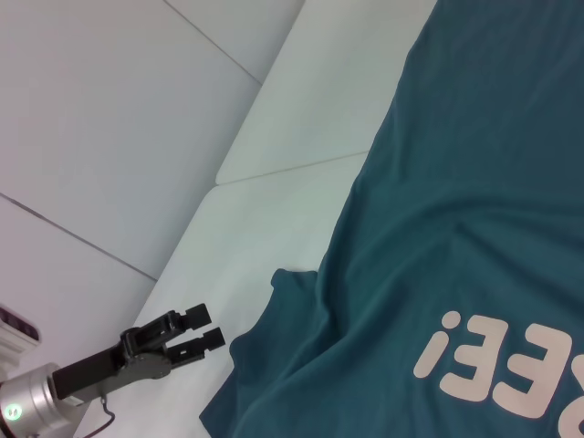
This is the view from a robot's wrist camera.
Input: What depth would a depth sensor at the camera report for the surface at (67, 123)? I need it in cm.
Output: 77.4 centimeters
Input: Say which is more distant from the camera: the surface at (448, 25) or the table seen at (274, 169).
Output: The table seen at (274, 169)
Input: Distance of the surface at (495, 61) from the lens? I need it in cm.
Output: 48.0 centimeters
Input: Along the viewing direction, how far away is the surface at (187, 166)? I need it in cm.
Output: 88.7 centimeters
